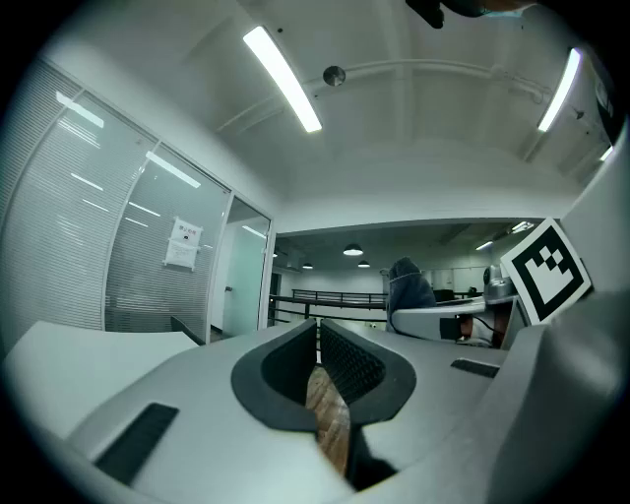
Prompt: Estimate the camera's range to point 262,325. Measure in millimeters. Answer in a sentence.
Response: Looking through the camera, point 262,325 is about 2485 millimeters away.

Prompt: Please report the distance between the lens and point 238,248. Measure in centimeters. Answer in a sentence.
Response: Point 238,248 has a depth from the camera of 290.3 centimeters.

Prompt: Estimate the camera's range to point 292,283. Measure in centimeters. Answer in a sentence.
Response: From the viewpoint of this photo, point 292,283 is 551.3 centimeters away.

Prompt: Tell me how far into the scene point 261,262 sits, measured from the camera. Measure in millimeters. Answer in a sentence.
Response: The camera is separated from point 261,262 by 2681 millimeters.

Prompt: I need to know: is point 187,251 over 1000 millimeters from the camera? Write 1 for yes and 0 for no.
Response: 1

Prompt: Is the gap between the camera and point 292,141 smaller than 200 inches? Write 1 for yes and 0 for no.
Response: 1

